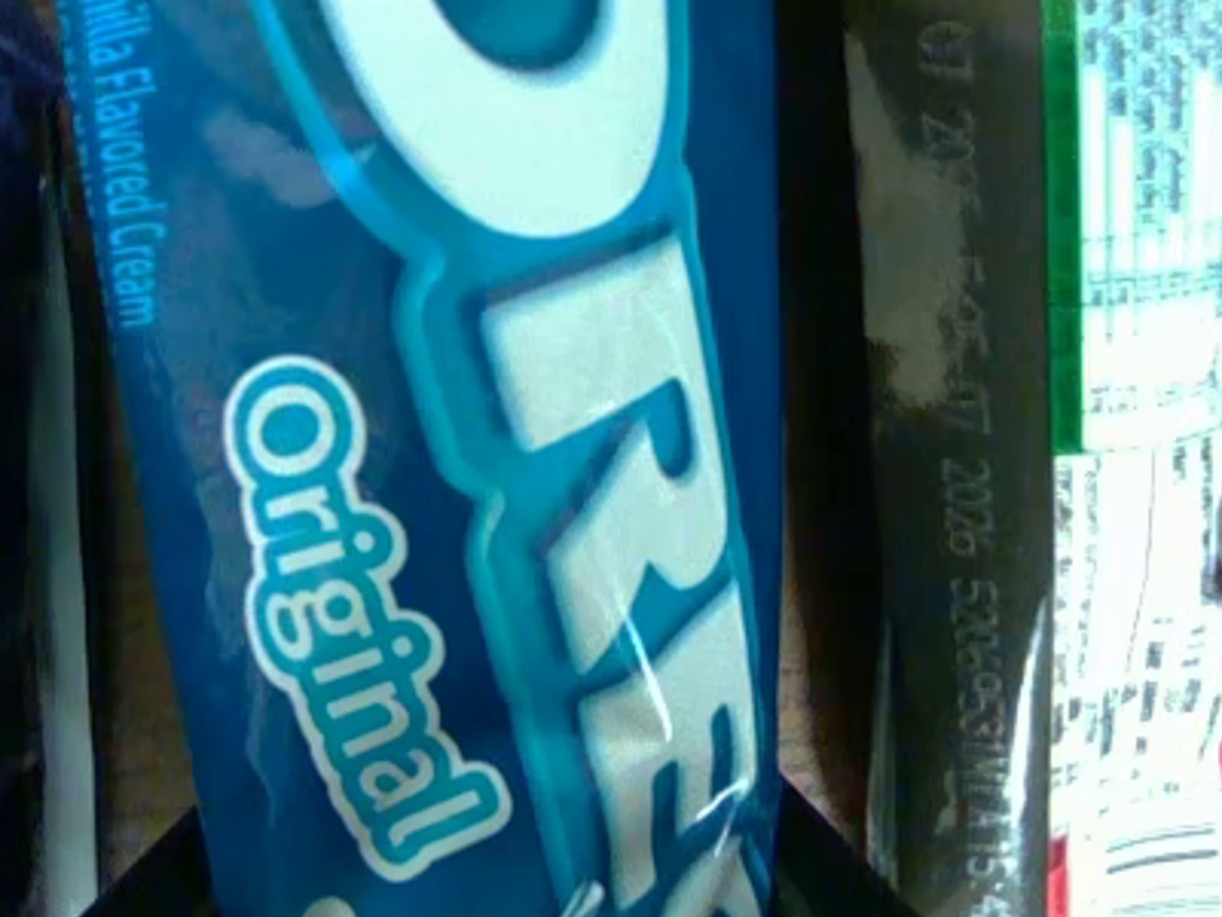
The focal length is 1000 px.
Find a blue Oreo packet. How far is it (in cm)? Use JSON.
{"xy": [429, 120], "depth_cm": 5.1}
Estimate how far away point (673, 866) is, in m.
0.062
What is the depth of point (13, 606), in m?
0.072
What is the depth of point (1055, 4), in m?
0.068
